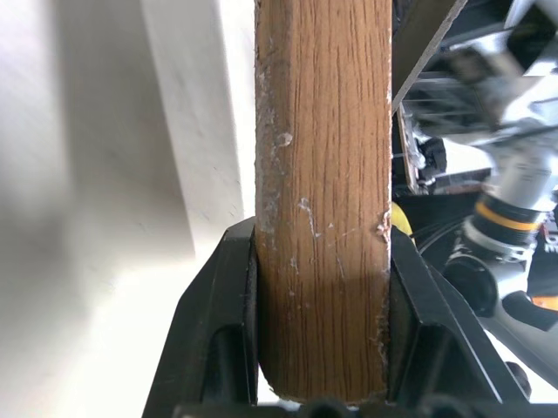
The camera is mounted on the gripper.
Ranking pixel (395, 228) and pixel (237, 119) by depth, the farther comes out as pixel (237, 119).
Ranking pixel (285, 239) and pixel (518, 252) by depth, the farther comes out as pixel (518, 252).
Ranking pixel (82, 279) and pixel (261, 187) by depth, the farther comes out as pixel (82, 279).
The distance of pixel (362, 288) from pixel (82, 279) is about 9 cm.
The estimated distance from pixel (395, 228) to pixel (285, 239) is 3 cm.
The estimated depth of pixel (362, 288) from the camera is 7 cm.
